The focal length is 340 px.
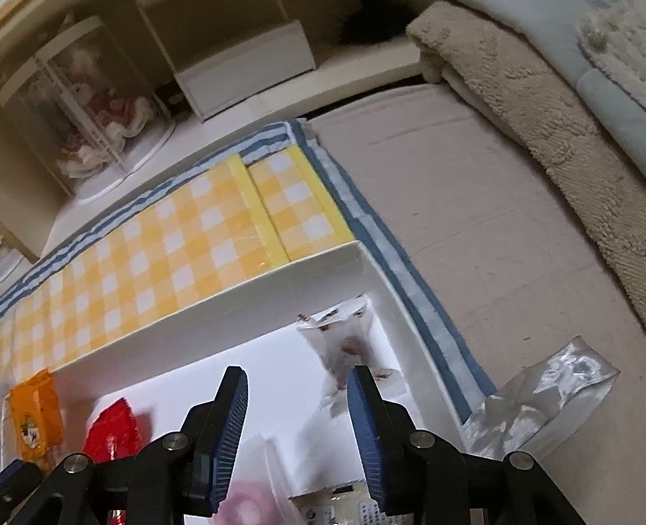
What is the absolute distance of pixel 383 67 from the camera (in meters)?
0.35

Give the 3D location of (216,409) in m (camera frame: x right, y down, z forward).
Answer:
(-0.028, 0.039, 0.082)

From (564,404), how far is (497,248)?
11.4 centimetres

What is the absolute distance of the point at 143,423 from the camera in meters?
0.18

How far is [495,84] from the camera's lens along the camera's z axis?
0.23 meters

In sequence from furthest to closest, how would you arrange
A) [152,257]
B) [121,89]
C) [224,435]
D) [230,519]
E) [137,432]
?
[121,89] > [152,257] > [137,432] > [230,519] > [224,435]

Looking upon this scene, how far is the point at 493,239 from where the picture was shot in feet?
0.73

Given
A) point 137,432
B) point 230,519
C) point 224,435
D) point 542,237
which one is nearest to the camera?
point 224,435

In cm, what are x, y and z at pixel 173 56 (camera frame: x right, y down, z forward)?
(-18.0, -26.6, 34.4)

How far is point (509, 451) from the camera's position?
0.437 feet

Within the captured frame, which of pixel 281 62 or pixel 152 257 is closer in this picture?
pixel 152 257

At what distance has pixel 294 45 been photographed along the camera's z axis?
1.177 ft

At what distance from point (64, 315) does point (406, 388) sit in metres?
0.30

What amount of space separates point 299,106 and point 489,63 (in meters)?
0.20

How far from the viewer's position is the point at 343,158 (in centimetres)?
29.7

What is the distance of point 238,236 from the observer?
9.51 inches

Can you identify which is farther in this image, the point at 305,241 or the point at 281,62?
the point at 281,62

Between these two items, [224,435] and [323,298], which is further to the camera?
[323,298]

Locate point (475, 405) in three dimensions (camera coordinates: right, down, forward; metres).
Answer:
(0.082, 0.073, 0.156)

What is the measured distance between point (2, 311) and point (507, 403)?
0.52m

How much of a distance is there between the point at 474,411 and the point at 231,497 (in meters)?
0.14

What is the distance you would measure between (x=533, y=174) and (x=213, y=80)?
35.4cm

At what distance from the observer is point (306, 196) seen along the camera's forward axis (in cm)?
25.0
